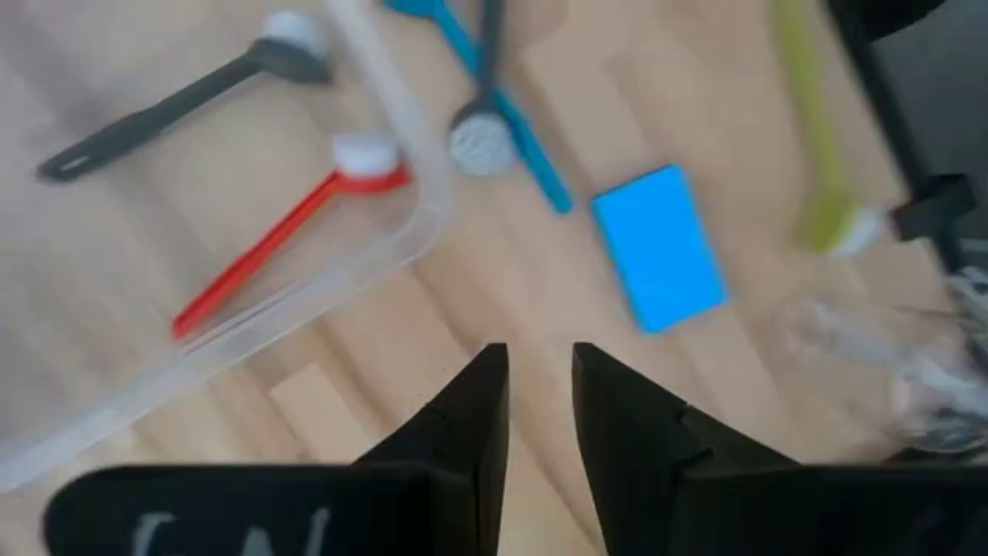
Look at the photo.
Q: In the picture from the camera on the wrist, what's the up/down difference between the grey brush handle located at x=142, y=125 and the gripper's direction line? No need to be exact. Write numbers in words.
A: four centimetres up
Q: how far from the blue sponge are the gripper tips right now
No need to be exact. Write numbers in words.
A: twenty-five centimetres
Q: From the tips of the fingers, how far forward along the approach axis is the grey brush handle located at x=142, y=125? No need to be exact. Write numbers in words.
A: twenty-four centimetres
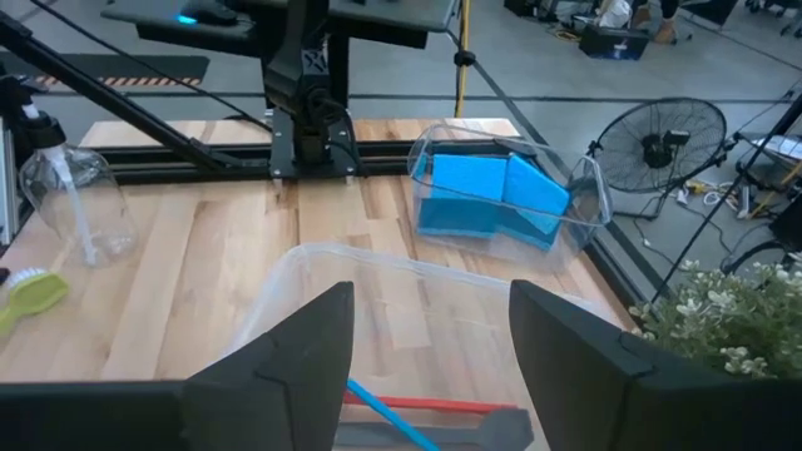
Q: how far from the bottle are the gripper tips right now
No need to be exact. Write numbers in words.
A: forty-four centimetres
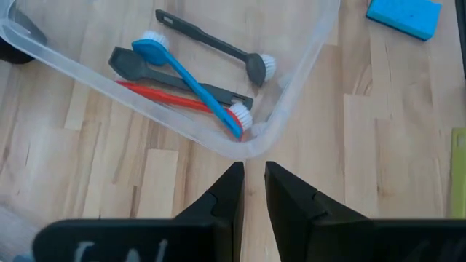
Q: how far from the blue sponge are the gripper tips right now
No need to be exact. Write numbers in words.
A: forty-two centimetres
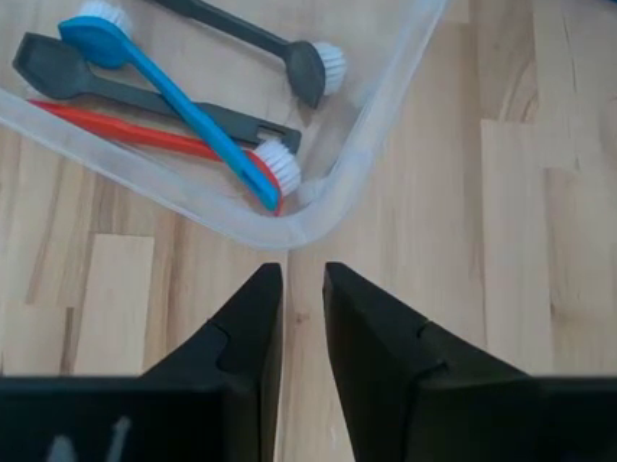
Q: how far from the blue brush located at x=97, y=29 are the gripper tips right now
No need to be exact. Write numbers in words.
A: twenty-seven centimetres
